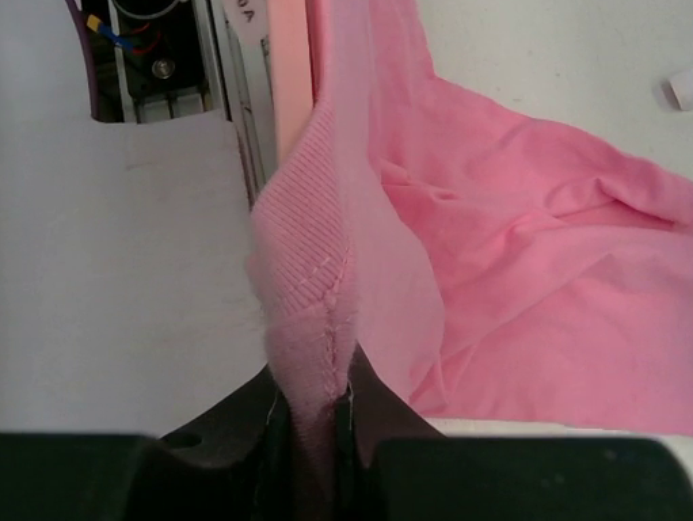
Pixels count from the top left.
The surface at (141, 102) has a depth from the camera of 18.8 inches.
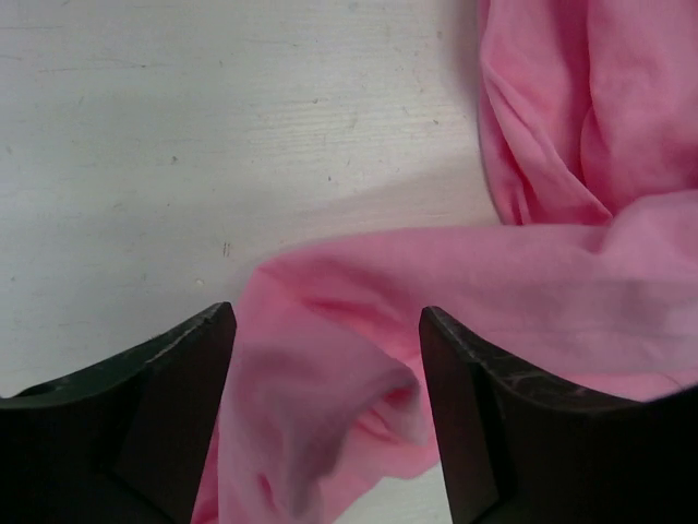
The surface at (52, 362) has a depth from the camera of 7.8 inches.
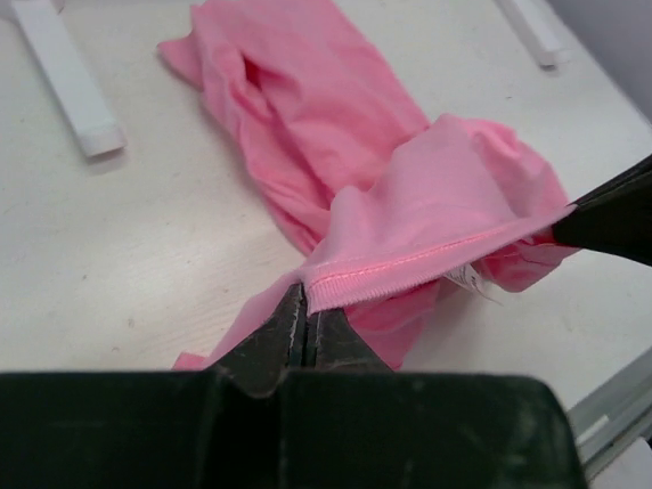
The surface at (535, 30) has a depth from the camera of 22.1 inches.
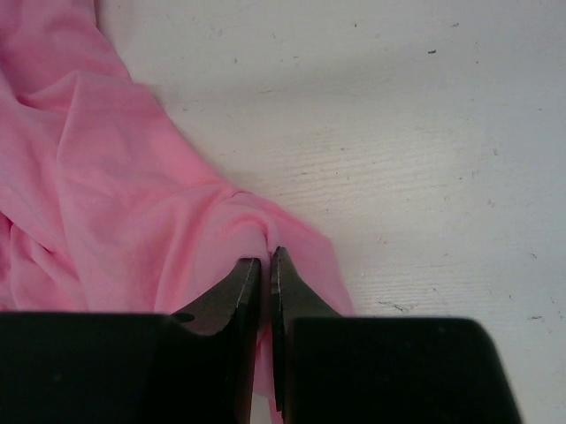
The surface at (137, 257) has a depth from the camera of 7.8 inches.
